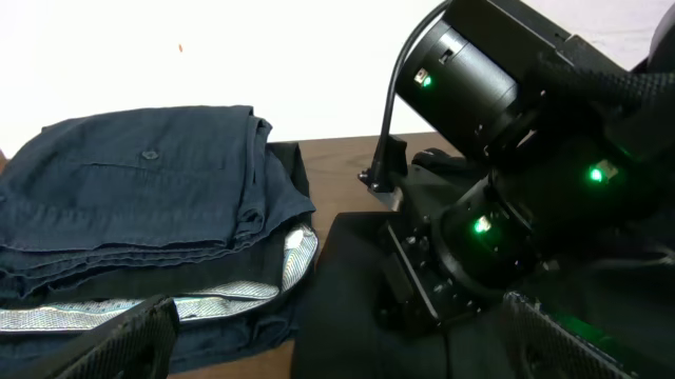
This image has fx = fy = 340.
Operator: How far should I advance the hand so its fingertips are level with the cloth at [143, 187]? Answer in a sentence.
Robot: In the pointing direction, the distance still to close between the jaws and the cloth at [143, 187] is 195 millimeters.
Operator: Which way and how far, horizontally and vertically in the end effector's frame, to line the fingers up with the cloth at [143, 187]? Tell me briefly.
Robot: Move the gripper 170 millimeters left and 56 millimeters down.
